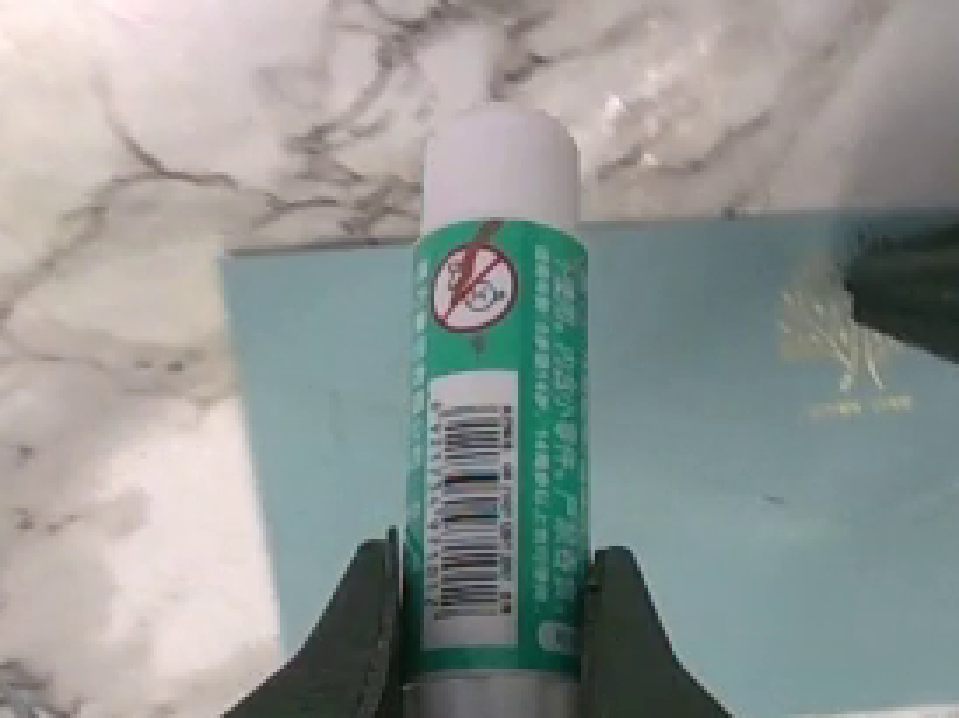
Operator: Can you estimate how wide the small white cap at pixel x=502, y=162 actually is? (Unit: mm) Answer in JSON.
Robot: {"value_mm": 17}
Operator: What is the depth value of the glue stick at pixel x=502, y=267? (Unit: mm) Answer in JSON.
Robot: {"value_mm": 142}
Operator: If I'm looking through this camera, how far away is the small white cap at pixel x=502, y=162? (Unit: mm) Answer in JSON.
Robot: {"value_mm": 147}
